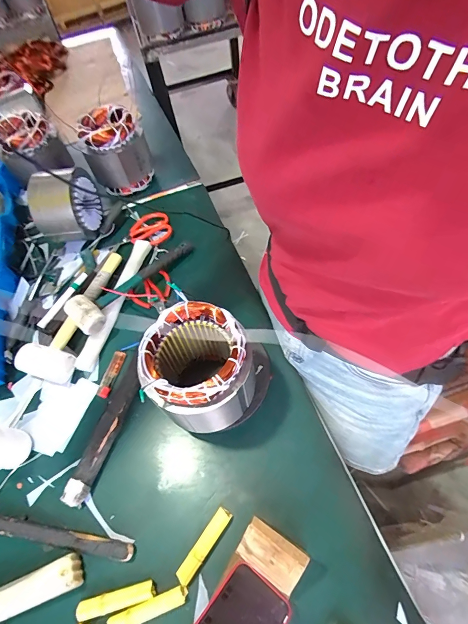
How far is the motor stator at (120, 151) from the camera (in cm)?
83.7
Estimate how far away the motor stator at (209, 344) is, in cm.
51.4
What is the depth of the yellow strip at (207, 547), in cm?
46.6
